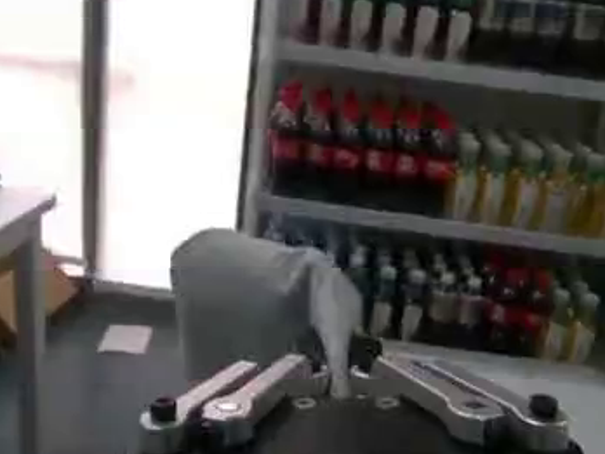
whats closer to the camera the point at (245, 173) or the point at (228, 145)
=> point at (245, 173)
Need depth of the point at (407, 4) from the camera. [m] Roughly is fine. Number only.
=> 1.3
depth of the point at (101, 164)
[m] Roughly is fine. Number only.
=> 2.0
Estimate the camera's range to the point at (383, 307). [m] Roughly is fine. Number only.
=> 1.4
